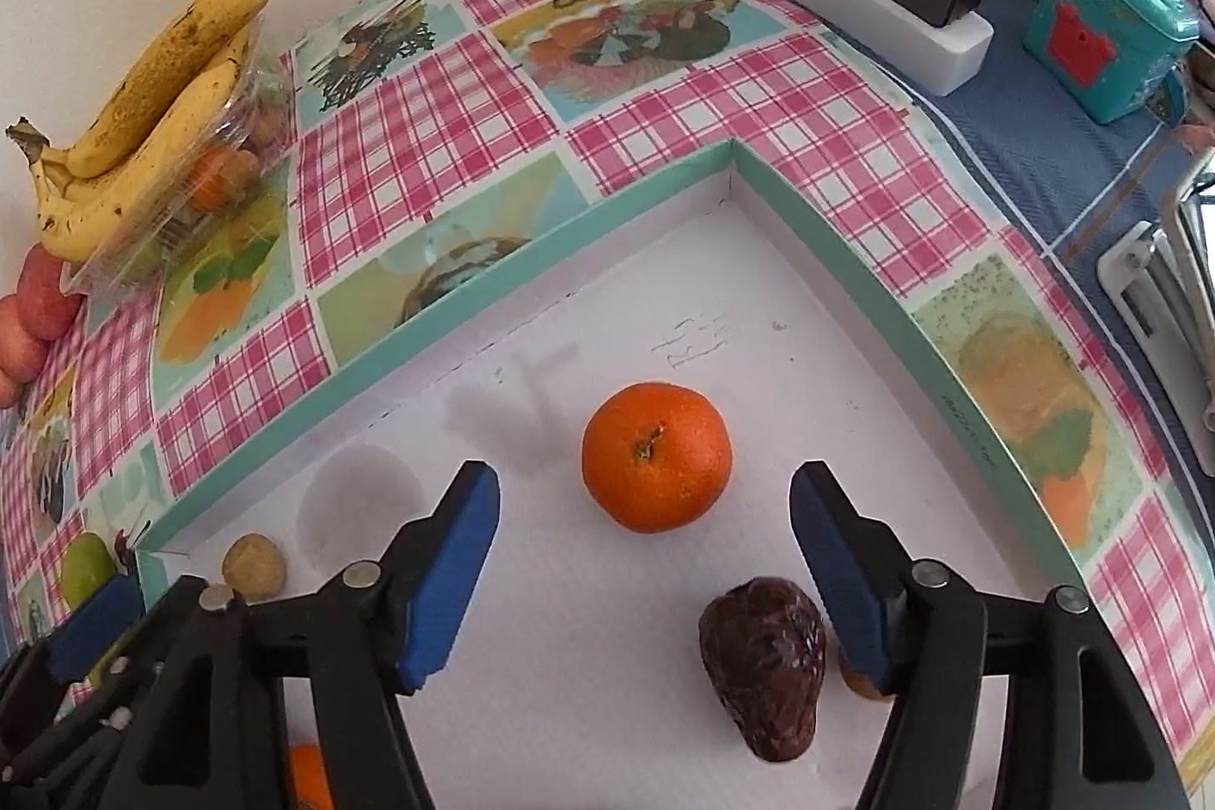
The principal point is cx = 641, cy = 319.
1. in camera coordinates (x right, y up, z backward), what is the position of the tangerine? use millimetres.
(4, -29, -121)
2. From the gripper camera's point of view, where exactly is the dark date? Please answer with x, y, z in millimetres using the axes x right, y up, z backward.
(28, -77, -102)
